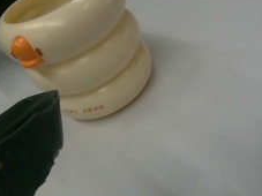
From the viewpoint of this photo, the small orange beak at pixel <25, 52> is 15.8 centimeters away.
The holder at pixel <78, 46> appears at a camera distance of 16.5 centimeters.
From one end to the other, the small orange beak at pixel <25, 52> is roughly 2.0 centimeters.
